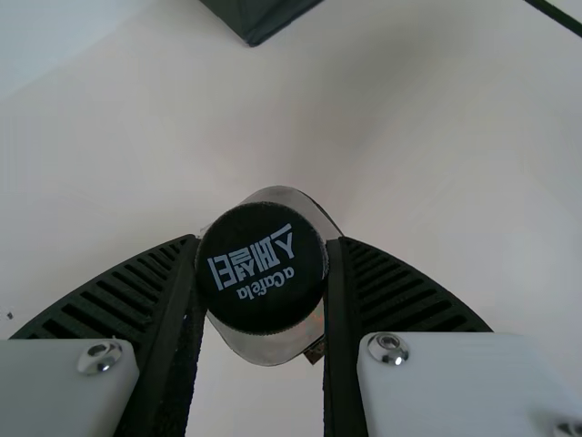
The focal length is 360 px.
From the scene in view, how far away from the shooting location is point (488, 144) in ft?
1.180

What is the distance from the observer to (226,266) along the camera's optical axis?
0.106 m

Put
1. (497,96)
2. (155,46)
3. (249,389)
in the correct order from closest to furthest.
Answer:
(249,389) < (497,96) < (155,46)

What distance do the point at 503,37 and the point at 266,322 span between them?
1.477 ft

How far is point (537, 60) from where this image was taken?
0.388m

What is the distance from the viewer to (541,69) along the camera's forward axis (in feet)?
1.260

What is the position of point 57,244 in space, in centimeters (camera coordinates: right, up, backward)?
(-23.0, -3.1, -34.6)

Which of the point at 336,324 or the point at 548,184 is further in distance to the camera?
the point at 548,184

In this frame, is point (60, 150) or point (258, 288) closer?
point (258, 288)

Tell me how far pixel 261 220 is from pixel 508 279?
0.300 meters

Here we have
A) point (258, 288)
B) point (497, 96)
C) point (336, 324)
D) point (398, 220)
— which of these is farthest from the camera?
point (497, 96)

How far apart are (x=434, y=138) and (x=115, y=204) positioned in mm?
331

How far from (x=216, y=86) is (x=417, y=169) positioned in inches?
9.24

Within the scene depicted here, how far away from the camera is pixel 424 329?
8.1 centimetres

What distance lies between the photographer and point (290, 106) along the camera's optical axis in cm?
38.3

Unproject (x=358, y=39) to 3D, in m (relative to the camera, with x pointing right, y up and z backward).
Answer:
(0.078, 0.200, -0.407)

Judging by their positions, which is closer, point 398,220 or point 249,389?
point 249,389

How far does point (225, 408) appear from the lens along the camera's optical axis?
0.967 ft

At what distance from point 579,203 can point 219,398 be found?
37.7cm

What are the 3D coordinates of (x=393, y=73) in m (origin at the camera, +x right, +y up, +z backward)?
(0.113, 0.155, -0.391)

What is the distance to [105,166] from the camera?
1.216 feet

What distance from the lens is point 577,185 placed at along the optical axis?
1.122 feet

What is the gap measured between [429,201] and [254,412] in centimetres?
24.7
